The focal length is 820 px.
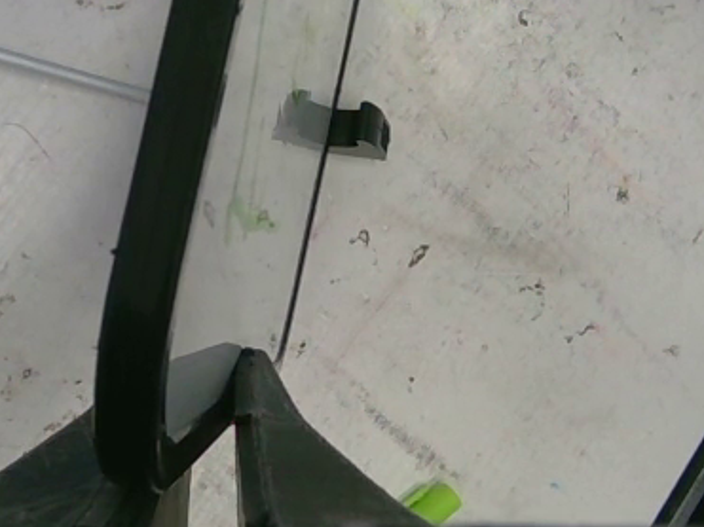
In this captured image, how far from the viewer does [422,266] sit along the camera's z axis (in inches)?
12.23

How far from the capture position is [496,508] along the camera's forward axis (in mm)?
326

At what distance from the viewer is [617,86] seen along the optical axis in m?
0.35

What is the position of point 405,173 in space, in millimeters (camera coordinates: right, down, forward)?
(18, -33, 307)

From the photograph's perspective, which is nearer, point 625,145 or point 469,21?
point 469,21

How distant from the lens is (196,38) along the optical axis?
6.8cm

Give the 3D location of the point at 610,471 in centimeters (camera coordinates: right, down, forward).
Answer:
(10.3, 8.4, 34.8)

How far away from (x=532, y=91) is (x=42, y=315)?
0.661ft

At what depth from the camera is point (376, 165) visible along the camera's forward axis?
302mm

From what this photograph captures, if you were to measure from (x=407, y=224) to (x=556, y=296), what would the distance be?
0.07 m

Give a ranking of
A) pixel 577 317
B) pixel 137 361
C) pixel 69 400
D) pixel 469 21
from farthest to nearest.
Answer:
pixel 577 317 → pixel 469 21 → pixel 69 400 → pixel 137 361

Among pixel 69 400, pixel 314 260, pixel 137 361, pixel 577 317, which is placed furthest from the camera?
pixel 577 317

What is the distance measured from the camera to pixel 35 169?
0.25 metres

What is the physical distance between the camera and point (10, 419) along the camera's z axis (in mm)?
250

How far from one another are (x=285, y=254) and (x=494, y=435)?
0.365 feet

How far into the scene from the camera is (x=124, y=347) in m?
0.07

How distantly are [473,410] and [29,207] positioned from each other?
0.18 m

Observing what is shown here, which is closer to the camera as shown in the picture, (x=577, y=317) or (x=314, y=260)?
(x=314, y=260)

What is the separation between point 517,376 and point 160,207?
27.5 centimetres

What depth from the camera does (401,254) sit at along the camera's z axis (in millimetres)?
307

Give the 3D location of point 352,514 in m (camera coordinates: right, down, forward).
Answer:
(0.000, 0.024, 0.078)

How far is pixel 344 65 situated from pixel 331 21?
0.02 m

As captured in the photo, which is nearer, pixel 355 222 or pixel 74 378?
pixel 74 378
